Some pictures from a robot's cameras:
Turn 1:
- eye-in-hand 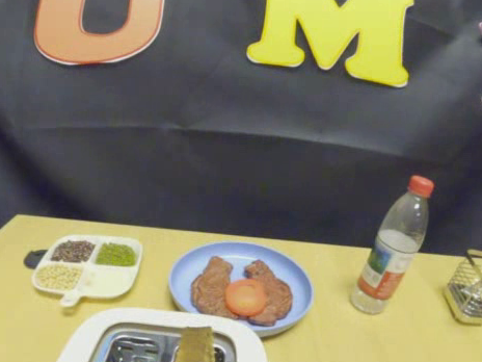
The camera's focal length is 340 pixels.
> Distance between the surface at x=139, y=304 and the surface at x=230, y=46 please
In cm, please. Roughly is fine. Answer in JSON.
{"answer_cm": 58}
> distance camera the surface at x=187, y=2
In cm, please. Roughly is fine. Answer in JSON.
{"answer_cm": 61}
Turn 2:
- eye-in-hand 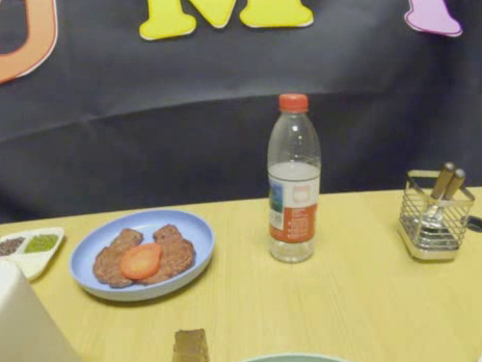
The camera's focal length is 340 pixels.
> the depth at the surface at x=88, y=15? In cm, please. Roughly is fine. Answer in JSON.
{"answer_cm": 59}
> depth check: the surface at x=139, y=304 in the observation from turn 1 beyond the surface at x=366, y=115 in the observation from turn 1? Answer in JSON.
{"answer": false}
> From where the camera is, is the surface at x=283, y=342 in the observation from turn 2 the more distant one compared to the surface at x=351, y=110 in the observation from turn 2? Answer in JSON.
{"answer": false}
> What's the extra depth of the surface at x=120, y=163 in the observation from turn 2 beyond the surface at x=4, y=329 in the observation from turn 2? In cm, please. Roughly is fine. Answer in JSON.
{"answer_cm": 56}
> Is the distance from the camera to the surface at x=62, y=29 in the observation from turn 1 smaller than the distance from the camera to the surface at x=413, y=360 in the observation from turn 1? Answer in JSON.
{"answer": false}
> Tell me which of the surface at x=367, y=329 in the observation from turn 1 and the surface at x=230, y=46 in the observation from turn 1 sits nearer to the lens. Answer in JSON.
{"answer": "surface at x=367, y=329 in the observation from turn 1"}
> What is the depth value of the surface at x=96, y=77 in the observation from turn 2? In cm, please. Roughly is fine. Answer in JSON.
{"answer_cm": 64}
